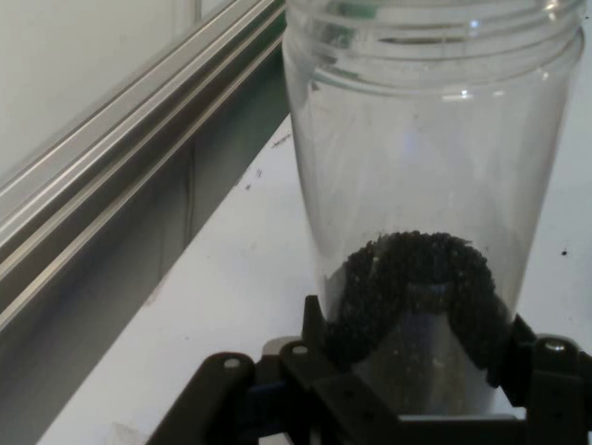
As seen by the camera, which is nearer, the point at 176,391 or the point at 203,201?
the point at 176,391

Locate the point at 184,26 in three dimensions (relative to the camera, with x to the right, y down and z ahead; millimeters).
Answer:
(-123, -215, 639)

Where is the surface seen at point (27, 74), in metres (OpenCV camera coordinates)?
(-0.214, -0.118, 0.466)

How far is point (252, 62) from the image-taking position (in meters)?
0.647

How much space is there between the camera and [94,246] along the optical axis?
459 millimetres

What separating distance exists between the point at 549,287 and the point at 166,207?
457mm

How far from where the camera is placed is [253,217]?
0.351m

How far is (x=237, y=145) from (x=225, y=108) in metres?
0.169

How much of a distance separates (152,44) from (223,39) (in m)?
0.073

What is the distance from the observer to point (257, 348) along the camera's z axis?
274 millimetres

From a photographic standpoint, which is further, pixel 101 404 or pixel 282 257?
pixel 282 257

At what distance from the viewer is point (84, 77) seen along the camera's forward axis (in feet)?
1.708

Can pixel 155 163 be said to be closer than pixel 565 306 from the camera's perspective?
No

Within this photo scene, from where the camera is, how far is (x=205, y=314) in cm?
29.6

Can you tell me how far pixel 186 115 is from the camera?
1.772 feet

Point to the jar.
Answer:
(427,187)

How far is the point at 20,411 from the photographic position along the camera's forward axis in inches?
18.21

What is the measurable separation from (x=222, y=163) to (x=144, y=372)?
1.636 feet
